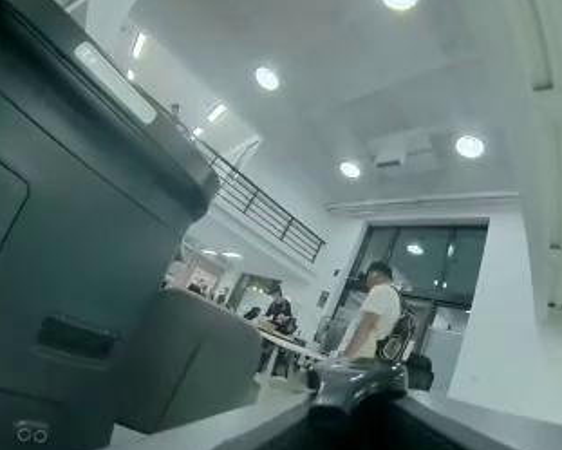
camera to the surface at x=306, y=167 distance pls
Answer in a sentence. In this image, the depth of the surface at x=306, y=167 is roughly 22.3 feet.
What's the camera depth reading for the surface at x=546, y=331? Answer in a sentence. In camera coordinates, the surface at x=546, y=331 has a depth of 8.5 feet.
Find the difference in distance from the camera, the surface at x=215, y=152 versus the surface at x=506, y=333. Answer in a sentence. The range offset of the surface at x=215, y=152 beyond the surface at x=506, y=333 is 9.3 feet.
